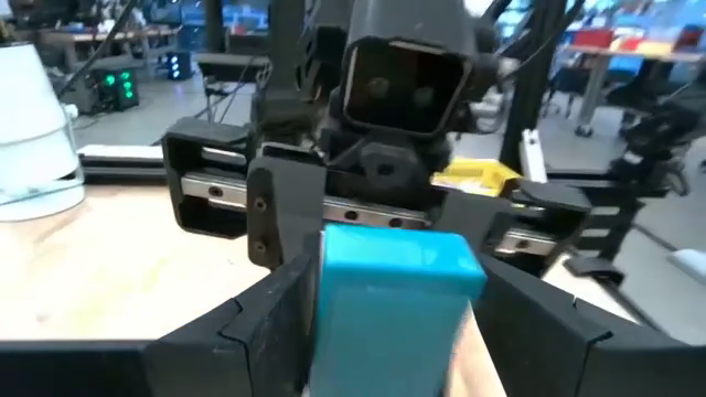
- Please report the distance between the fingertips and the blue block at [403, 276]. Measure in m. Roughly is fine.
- 0.03 meters
